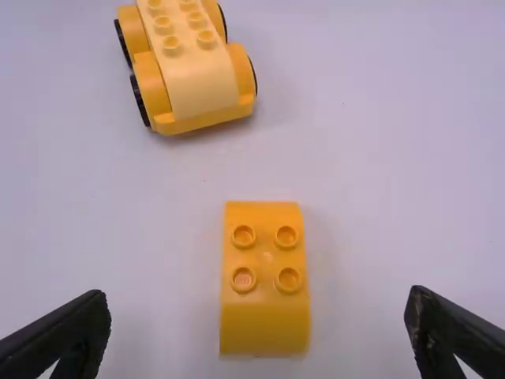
Q1. For the log: distance between the four-studded block near (266,278) and the car near (190,64), in m? Use a full sentence.
A1. The four-studded block and the car are 0.10 m apart.

Q2. Check which of the four-studded block and the car is farther from the camera. Use a full sentence.
A2. Of the four-studded block and the car, the more remote from the camera is the car.

Q3. Quick check: the four-studded block wider than 0.06 m? Return a boolean.
A3. false

Q4. Compute the real length of the four-studded block. Answer in m. Use a full sentence.
A4. The longest measurement of the four-studded block is around 0.06 m.

